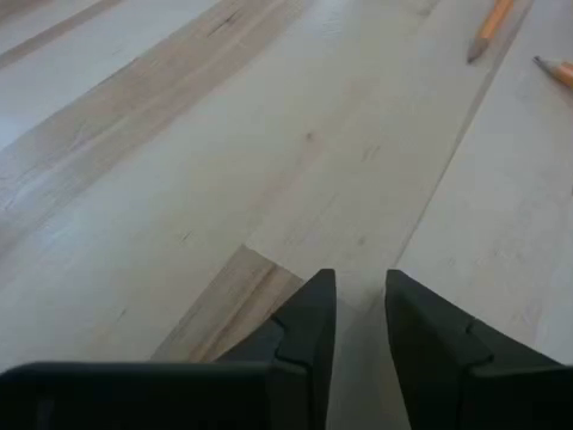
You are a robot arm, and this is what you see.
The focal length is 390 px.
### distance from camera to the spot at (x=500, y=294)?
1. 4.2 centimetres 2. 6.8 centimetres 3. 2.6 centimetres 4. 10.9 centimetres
4.

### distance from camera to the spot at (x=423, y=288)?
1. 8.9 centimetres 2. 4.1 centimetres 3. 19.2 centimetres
1.

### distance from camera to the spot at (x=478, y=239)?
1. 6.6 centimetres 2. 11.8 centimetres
2.

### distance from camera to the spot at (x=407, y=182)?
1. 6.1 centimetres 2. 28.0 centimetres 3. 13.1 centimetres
3.

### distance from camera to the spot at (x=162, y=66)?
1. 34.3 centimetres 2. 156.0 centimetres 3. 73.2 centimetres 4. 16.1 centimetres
4.

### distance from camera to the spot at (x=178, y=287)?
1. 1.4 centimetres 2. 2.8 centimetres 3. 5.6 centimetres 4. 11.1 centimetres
4.

